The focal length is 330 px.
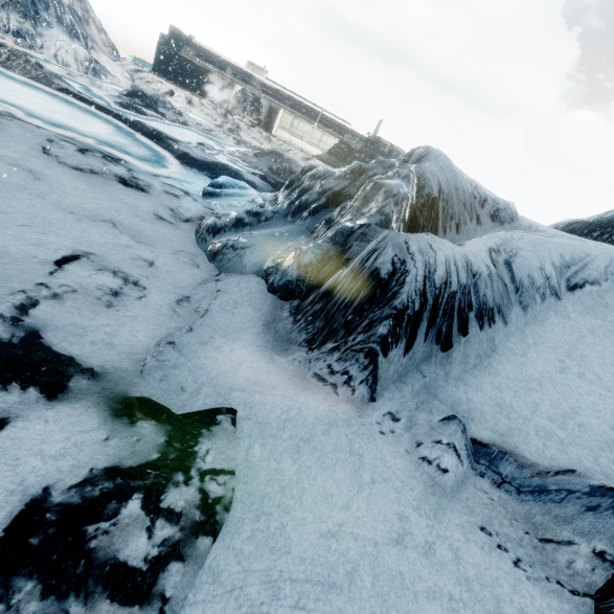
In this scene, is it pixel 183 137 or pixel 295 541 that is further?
pixel 183 137

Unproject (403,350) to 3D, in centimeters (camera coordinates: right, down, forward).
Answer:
(149, 68, 520)

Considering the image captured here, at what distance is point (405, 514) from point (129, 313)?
5358 mm

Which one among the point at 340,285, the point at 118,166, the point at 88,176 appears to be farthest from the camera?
the point at 118,166

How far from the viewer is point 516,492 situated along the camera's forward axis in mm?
3994

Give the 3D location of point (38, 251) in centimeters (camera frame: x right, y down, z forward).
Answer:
(-510, -105, 628)

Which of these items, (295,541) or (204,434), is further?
(204,434)

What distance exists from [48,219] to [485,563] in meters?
9.70

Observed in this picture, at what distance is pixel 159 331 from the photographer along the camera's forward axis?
236 inches

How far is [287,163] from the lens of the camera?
25.0 m

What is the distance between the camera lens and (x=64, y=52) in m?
23.1

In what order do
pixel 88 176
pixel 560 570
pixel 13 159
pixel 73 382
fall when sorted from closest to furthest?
pixel 560 570
pixel 73 382
pixel 13 159
pixel 88 176

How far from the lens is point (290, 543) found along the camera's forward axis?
3332mm

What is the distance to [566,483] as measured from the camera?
3725 mm

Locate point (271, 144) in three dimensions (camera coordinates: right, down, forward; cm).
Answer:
(-382, -1724, 3608)

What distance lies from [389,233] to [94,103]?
20.2m

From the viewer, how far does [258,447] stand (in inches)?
163

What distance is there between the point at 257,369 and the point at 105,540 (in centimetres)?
295

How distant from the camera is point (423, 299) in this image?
17.4 feet

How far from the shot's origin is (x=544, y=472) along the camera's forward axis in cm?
401

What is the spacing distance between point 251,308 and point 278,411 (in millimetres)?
3147

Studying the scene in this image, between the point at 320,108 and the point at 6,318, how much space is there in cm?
4608

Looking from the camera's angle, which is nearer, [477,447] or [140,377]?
[477,447]
